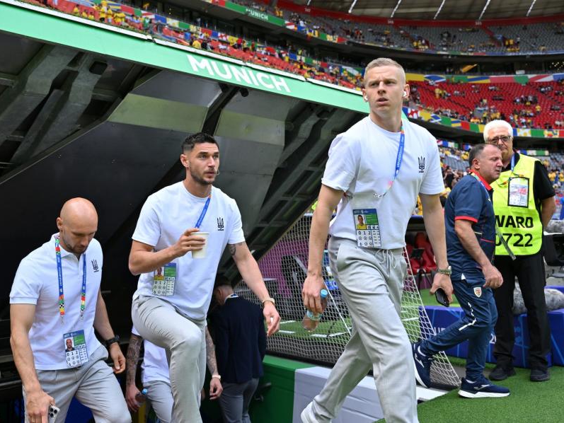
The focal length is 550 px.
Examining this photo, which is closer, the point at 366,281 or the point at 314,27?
the point at 366,281

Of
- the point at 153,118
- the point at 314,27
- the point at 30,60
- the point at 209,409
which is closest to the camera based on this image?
the point at 30,60

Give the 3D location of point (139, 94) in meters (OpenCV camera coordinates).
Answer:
(-1.04, -0.85, 4.05)

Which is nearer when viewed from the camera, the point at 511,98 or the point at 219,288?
the point at 219,288

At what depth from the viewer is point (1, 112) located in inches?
143

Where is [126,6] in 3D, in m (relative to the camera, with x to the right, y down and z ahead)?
(-7.05, -9.28, 25.14)

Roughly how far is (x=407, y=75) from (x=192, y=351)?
44.1 m

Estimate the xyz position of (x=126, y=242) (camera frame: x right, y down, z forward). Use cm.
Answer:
(-147, 29, 525)

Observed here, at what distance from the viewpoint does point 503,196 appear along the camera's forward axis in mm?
4986

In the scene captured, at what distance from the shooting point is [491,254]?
4.63 meters

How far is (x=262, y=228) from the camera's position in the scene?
6140 mm

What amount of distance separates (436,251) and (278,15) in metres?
37.0

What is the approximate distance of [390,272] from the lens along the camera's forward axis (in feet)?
9.77

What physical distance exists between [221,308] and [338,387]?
269 centimetres

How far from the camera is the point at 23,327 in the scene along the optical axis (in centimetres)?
324

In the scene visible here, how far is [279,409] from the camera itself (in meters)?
6.29

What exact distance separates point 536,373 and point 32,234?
4.39 metres

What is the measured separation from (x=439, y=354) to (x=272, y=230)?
87.3 inches

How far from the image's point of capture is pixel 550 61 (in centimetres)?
4880

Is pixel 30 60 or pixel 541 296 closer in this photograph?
pixel 30 60

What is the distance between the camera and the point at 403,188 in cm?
302

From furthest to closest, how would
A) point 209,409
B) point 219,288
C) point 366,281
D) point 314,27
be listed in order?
point 314,27 > point 209,409 > point 219,288 > point 366,281

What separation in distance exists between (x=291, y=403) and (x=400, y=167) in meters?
3.89
